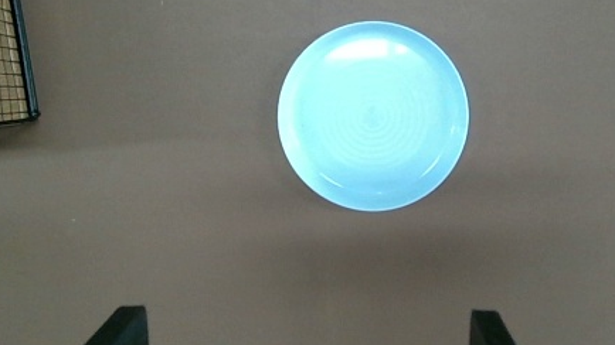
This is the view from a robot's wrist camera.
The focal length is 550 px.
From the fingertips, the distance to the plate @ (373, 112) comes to thirty-nine centimetres.
